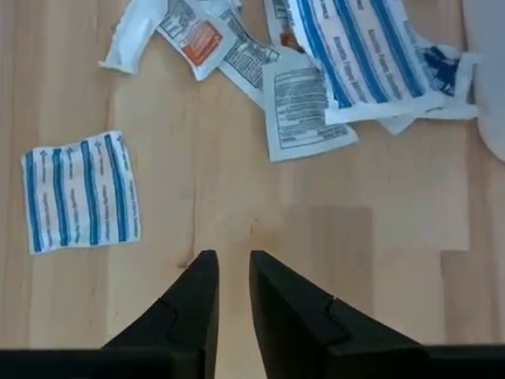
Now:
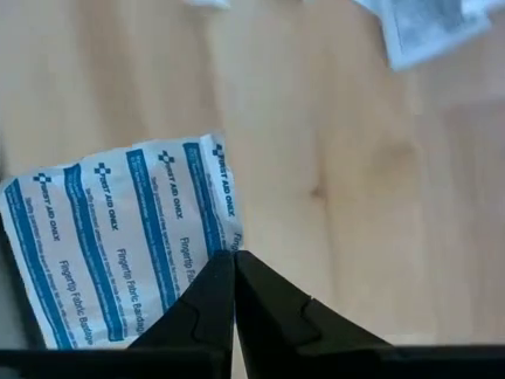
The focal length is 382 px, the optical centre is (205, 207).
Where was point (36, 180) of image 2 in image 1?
moved
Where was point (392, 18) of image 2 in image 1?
[274, 117]
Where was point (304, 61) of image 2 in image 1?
[195, 136]
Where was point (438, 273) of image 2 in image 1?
hidden
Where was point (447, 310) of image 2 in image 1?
out of view
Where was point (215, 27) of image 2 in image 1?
[120, 88]
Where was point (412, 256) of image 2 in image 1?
hidden
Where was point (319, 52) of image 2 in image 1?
[210, 131]
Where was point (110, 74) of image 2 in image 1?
[14, 109]
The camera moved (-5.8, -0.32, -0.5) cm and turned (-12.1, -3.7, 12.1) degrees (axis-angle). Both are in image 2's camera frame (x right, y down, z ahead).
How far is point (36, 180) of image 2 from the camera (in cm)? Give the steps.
Match in image 1: it moved, so can't triangulate
Estimated depth ≈ 11.3 cm
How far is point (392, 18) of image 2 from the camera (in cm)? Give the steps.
Match in image 1: (274, 117)
Lens distortion: small
Without the rotation = (274, 117) rotated by (12.1, 3.7, -12.1) degrees = (275, 8)
Parallax in x = 275 - 392 = -117 px
Pixels from centre = 275 - 205 = 70 px
Depth = (focal length × move right - pixels from centre × move ahead) / parallax = (382 × (-5.8) - 70 × (-0.5)) / (-117) = (-2215.6 - (-35)) / (-117) = -2180.6 / (-117) = 18.6 cm
